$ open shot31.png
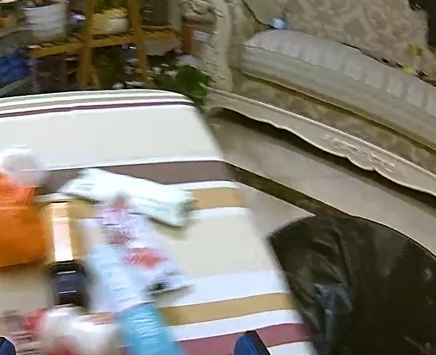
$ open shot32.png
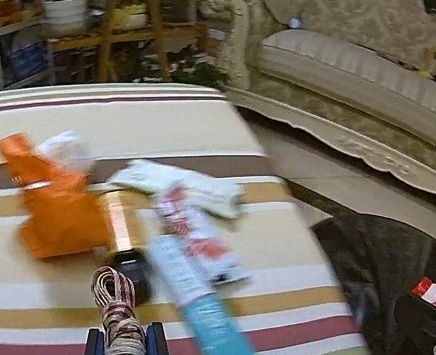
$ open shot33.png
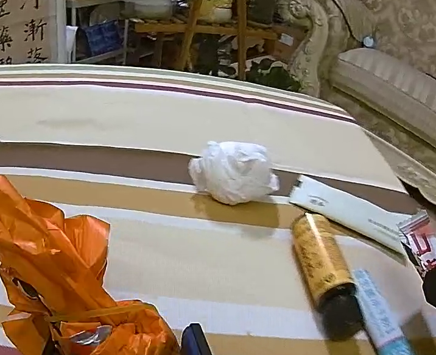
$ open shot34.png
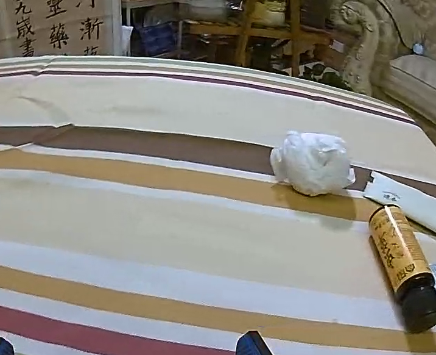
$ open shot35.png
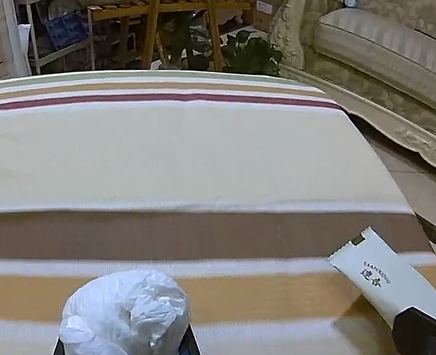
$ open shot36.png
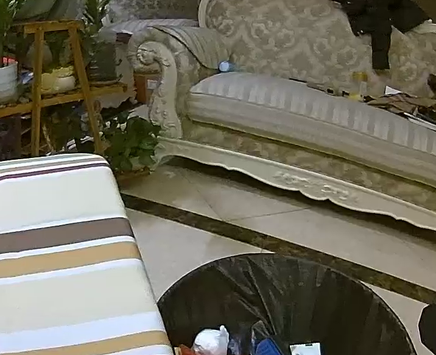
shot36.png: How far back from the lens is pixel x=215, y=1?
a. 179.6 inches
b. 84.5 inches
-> b.
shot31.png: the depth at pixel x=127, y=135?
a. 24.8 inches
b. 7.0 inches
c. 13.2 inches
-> c.
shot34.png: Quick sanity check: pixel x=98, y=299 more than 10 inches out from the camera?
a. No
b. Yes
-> a.
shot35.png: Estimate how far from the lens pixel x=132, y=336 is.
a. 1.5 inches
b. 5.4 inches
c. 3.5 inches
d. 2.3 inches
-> c.
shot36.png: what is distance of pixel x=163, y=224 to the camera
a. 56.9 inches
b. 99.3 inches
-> a.
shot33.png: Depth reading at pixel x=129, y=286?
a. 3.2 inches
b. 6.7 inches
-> b.
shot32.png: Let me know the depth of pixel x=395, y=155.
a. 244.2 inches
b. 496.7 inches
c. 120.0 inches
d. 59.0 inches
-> d.
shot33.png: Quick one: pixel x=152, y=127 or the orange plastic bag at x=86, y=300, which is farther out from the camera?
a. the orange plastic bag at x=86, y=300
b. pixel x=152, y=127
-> b.
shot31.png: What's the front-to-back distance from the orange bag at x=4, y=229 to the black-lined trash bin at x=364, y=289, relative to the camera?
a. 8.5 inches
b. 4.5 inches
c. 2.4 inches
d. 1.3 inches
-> a.
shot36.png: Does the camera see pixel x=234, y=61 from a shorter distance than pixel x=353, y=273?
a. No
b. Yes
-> a.
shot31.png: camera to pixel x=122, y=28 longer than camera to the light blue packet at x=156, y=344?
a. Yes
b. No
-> a.
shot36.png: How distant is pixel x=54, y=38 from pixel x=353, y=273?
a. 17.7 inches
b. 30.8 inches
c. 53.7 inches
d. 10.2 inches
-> c.
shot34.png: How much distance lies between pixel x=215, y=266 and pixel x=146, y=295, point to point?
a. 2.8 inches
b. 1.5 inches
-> b.
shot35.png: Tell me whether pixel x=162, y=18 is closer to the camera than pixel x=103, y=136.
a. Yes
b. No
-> b.
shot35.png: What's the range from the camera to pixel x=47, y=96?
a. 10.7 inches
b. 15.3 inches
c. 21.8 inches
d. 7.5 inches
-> a.
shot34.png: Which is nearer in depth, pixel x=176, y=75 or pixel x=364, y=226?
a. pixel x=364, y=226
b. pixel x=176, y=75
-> a.
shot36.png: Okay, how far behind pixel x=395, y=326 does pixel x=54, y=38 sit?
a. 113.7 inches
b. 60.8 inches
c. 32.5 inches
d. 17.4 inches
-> c.
